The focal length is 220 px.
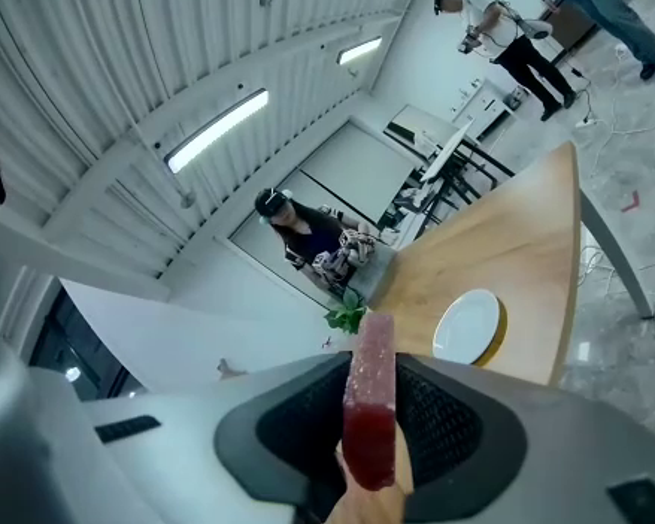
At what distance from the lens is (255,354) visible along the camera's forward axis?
3155 mm

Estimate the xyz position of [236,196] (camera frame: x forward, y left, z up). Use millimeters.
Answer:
(3515, 1480, 1027)

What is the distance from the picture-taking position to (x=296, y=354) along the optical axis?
323.8cm

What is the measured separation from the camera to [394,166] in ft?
13.807

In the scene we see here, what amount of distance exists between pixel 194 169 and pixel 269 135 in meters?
1.293

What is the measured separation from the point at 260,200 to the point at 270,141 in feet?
8.721

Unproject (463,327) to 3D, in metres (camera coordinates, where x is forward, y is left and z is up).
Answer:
(0.349, -0.238, -0.122)

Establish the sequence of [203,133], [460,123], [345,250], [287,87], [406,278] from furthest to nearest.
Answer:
[460,123] → [287,87] → [203,133] → [345,250] → [406,278]

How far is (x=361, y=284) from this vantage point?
1211 millimetres

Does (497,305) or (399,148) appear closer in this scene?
(497,305)

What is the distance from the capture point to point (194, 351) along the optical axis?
3.016m

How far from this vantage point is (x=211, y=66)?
1.551 meters

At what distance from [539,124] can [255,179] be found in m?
4.160

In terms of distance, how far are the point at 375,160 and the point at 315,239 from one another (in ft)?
11.874

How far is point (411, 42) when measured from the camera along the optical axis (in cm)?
282.2

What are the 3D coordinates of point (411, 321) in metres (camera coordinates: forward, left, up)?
(0.572, -0.222, -0.165)

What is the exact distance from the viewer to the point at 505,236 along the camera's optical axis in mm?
374

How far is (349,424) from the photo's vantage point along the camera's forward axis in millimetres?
74

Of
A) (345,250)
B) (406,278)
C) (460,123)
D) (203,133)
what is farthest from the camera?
(460,123)

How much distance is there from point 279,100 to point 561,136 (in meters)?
3.366

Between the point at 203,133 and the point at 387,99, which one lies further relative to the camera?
the point at 387,99

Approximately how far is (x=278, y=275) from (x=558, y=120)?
4.147 m
